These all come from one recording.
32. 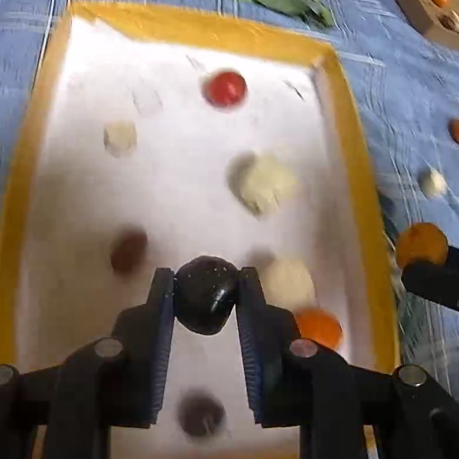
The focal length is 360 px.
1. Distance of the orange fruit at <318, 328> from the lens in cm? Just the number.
19.5
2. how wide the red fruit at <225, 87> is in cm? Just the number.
3.3
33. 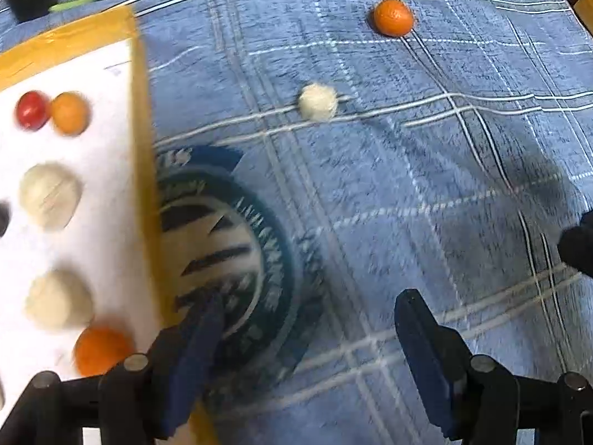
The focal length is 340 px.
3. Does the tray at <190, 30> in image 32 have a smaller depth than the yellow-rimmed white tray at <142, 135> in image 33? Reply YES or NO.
NO
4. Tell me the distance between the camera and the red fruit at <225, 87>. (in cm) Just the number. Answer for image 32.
25.9
